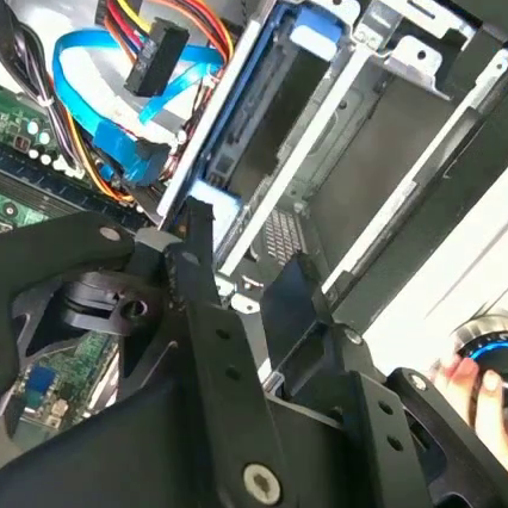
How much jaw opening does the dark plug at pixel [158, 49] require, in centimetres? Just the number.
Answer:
1.3
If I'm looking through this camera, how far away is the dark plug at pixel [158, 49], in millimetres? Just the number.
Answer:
148
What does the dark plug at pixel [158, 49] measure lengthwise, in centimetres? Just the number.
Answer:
2.5
